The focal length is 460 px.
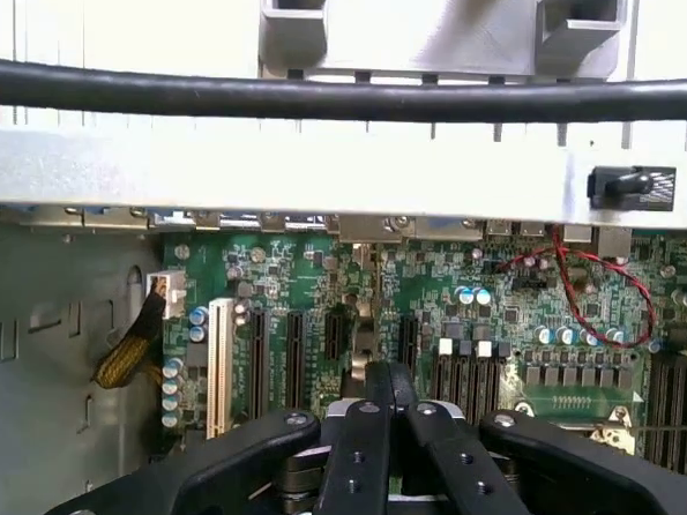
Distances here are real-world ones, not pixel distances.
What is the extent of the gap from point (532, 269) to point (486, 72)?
0.117m

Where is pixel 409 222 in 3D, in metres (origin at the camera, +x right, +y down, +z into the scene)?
(0.020, -0.011, 0.139)

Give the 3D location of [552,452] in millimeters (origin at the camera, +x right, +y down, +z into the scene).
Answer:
(43, 40, 92)

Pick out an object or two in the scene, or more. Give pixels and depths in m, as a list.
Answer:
- green motherboard (446, 288): 0.251 m

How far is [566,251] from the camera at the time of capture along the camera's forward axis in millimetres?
242

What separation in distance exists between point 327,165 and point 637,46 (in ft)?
0.874

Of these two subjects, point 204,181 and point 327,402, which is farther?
point 327,402

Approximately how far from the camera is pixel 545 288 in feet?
0.793

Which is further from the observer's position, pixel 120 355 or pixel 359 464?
pixel 120 355

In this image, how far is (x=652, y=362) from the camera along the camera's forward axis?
0.250m

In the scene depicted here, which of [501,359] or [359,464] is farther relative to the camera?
[501,359]

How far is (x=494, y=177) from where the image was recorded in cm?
9.7

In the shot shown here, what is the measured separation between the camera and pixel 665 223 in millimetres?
99

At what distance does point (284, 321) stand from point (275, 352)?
1.8 cm

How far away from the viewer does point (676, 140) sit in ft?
0.874

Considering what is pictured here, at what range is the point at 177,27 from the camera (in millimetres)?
261

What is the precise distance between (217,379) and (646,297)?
0.780 feet

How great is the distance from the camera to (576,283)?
0.250 metres
